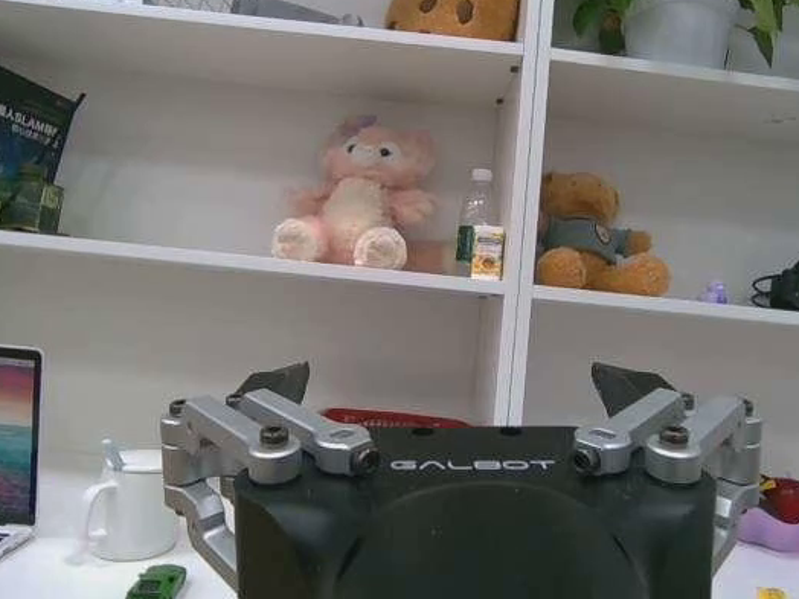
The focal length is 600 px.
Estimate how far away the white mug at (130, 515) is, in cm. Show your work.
True span ≈ 11.2 cm
Edge pixels: (130, 450), (130, 560)
Span in pixels = 560 - 450 = 110 px
Depth = focal length × true span / span in pixels = 600 × 11.2 / 110 = 61.1 cm
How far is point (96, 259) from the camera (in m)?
1.025
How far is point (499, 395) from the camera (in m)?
0.805
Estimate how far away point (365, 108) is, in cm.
108.1
